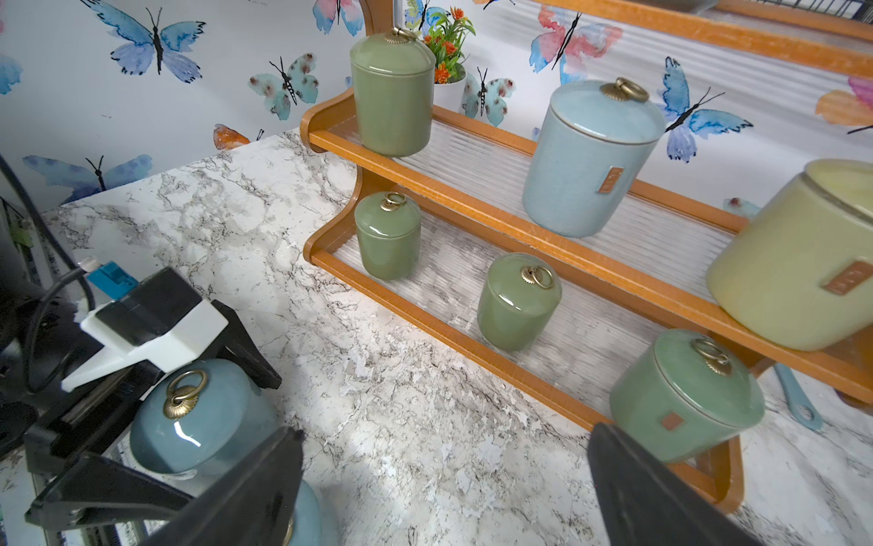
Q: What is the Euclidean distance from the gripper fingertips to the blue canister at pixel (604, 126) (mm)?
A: I'd put it at 201mm.
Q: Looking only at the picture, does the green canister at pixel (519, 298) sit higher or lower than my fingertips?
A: The green canister at pixel (519, 298) is higher in the picture.
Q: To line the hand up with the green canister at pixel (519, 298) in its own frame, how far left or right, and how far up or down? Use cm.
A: The sideways and vertical offset from the gripper's axis to the green canister at pixel (519, 298) is 7.3cm right and 6.0cm down.
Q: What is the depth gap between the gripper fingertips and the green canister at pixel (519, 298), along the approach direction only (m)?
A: Roughly 0.182m.
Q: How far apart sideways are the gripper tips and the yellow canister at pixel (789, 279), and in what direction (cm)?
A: Roughly 20.8cm right for the yellow canister at pixel (789, 279).
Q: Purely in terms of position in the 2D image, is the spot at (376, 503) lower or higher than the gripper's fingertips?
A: In the 2D image, the spot at (376, 503) appears lower than the gripper's fingertips.
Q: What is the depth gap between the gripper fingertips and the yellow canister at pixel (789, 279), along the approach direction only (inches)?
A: The yellow canister at pixel (789, 279) is 3.9in ahead.
